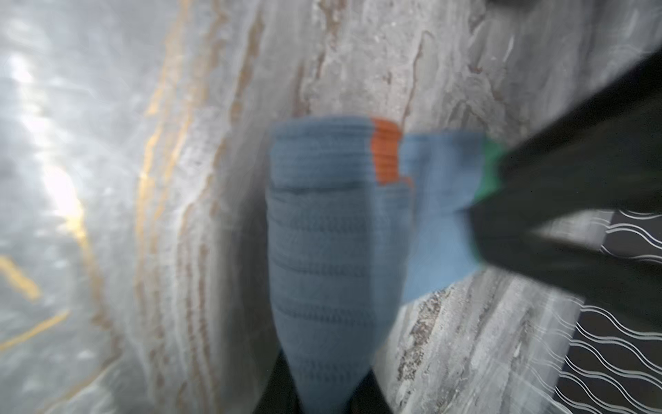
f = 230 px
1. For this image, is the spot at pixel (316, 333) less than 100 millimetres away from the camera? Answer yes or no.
yes
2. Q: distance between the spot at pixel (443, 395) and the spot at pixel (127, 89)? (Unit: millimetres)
Looks like 280 millimetres.
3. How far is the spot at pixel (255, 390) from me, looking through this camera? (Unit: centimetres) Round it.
That's 10 centimetres.
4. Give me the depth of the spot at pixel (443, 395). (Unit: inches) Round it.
Depth: 8 inches.
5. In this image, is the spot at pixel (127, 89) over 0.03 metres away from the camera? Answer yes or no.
yes
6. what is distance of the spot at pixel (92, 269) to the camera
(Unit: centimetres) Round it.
Its depth is about 6 centimetres.
